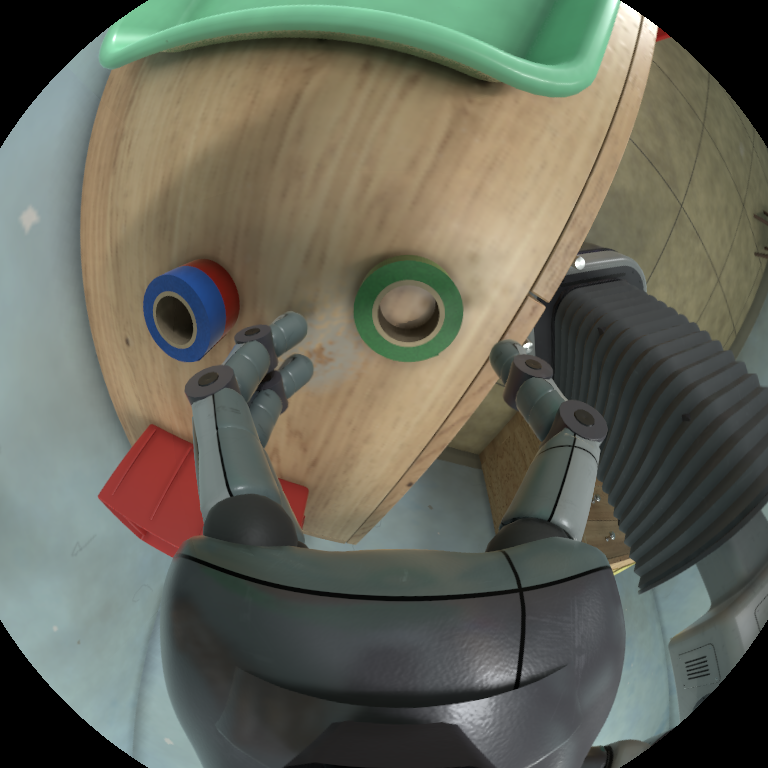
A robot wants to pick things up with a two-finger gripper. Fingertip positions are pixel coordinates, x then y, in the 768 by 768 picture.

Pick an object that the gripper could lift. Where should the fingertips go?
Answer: [[341, 312], [476, 301]]

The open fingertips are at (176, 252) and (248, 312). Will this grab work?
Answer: Yes

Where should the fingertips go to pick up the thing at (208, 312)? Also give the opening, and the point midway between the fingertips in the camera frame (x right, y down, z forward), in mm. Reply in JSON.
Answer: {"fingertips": [[174, 253], [227, 352]], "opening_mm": 86, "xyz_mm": [-130, -56, 155]}

